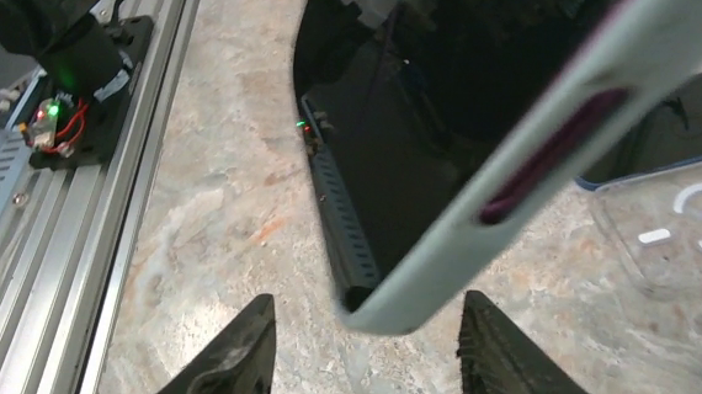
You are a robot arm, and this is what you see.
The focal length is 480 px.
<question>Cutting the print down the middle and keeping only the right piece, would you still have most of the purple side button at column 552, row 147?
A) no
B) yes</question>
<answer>B</answer>
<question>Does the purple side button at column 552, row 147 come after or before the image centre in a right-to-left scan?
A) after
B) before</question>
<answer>B</answer>
